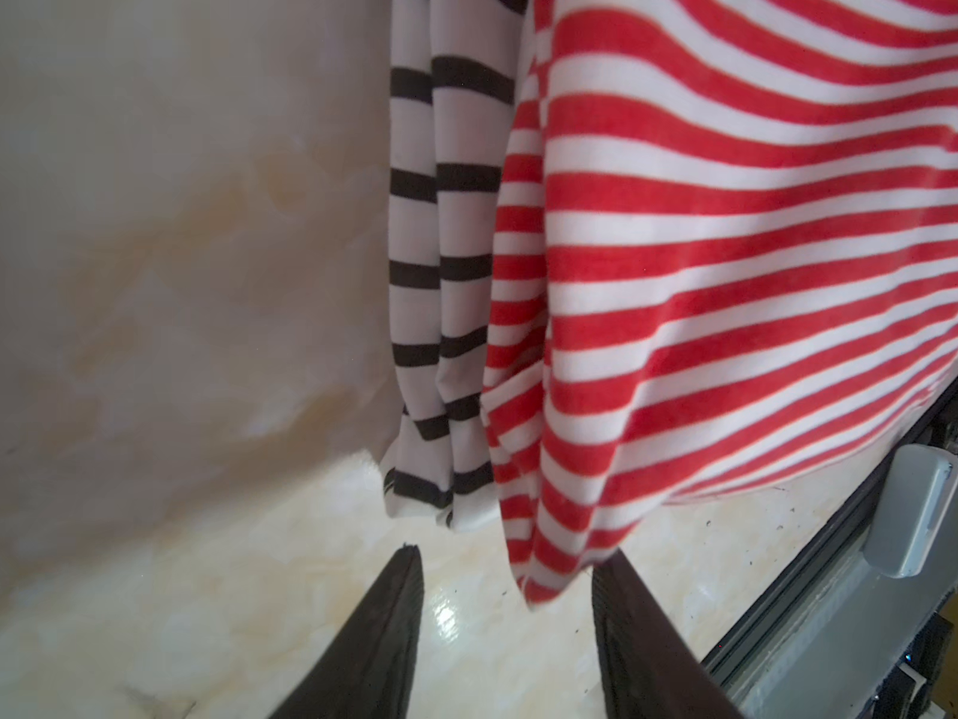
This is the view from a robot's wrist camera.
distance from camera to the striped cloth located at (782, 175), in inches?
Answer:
Roughly 2.9 inches.
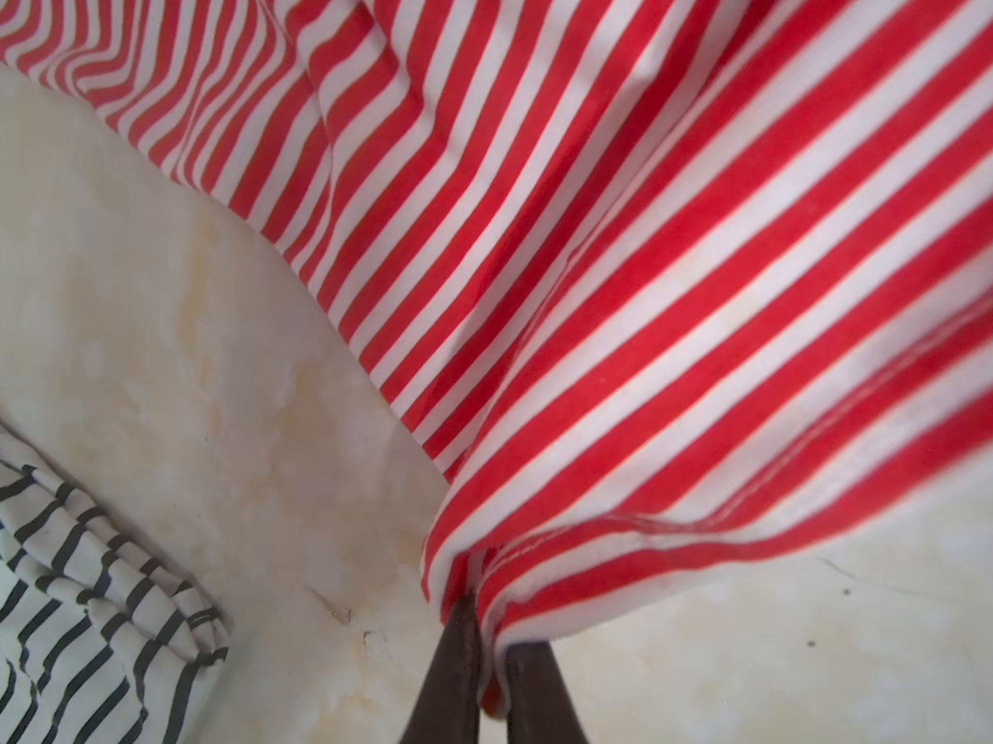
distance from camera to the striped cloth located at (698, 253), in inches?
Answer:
Roughly 3.2 inches.
